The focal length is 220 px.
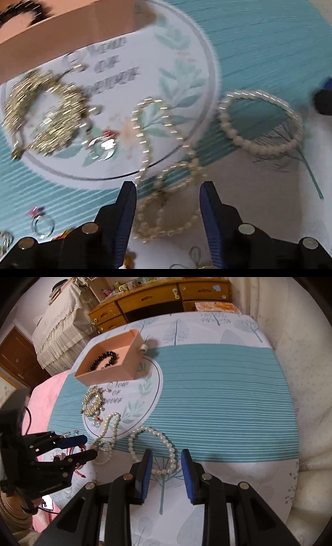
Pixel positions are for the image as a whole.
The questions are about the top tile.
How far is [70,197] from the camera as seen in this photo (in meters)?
0.142

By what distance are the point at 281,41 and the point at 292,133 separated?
0.113 meters

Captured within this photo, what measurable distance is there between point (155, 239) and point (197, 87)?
125mm

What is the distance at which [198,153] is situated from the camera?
162 millimetres

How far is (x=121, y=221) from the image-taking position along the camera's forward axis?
83 mm

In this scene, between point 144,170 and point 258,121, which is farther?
point 258,121

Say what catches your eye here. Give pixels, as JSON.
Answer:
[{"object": "long white necklace", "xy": [163, 177]}]

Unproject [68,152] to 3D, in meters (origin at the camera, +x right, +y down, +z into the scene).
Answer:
(-0.073, 0.013, 0.151)

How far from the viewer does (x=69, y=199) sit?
141mm

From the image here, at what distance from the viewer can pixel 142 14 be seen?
0.647 feet

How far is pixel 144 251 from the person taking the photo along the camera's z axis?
0.450 ft

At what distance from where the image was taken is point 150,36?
18.9 cm

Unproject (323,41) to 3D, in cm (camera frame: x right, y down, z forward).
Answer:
(22.2, -13.1, 22.7)

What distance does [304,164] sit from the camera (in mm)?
170

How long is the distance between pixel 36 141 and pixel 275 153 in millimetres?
197

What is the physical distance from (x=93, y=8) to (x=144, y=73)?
0.070 m

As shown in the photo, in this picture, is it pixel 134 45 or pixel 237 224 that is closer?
pixel 237 224

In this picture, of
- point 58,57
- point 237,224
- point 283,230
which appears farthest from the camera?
point 58,57
